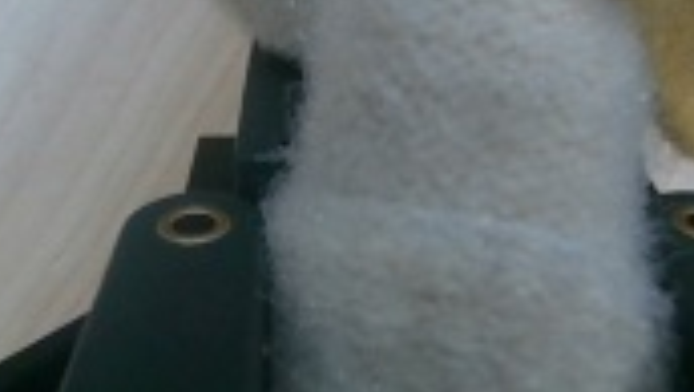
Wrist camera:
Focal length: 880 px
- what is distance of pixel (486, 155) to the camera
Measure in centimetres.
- ~7.0 cm
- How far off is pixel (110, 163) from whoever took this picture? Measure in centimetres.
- ~20.1 cm
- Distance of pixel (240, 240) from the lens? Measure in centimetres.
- ~7.8 cm
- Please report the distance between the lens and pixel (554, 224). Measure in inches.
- ~2.8 in
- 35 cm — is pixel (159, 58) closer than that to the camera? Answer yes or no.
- yes
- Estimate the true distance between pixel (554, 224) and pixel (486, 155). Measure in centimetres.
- ~0.8 cm
